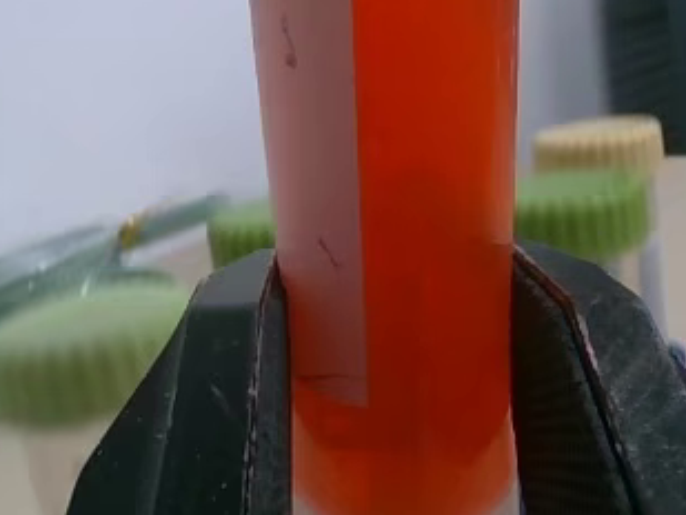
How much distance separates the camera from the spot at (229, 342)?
3.1 inches.

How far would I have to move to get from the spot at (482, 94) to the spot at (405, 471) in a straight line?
1.6 inches.

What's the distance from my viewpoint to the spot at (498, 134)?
3.3 inches.

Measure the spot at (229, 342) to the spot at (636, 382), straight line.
1.3 inches.

